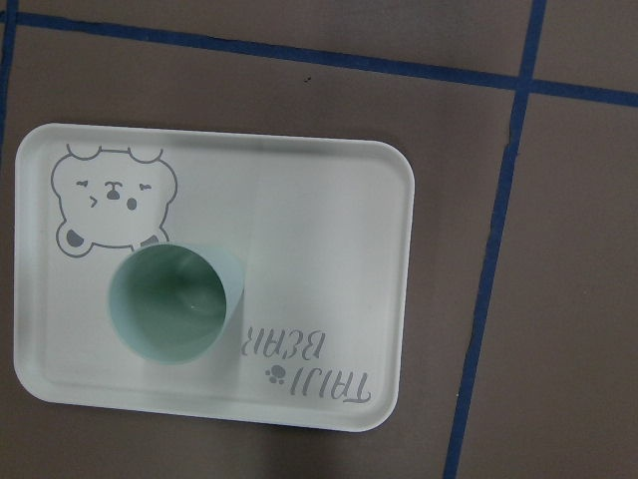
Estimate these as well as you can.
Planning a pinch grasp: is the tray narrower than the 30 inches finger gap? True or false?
True
